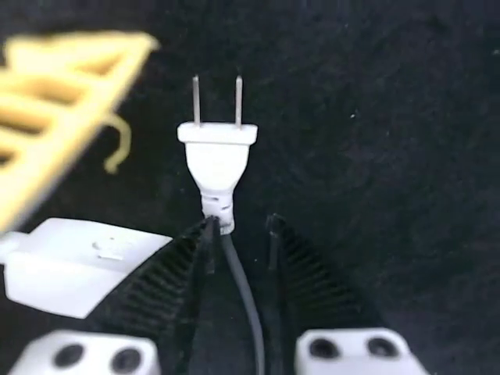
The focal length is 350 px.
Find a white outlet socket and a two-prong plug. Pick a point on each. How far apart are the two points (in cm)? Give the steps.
White outlet socket: pixel (79, 266), depth ~ 10.4 cm
Two-prong plug: pixel (217, 148), depth ~ 11.0 cm
Difference in the image plane ~ 5.3 cm
Depth difference = 11.0 - 10.4 = 0.6 cm
Straight-line distance = sqrt(difference in the image plane**2 + depth difference**2) = sqrt(5.3**2 + 0.6**2) = 5.3 cm
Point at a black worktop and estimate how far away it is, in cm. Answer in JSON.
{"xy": [376, 117], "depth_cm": 11.3}
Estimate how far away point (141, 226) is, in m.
0.13
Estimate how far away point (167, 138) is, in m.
0.12
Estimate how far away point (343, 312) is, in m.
0.09
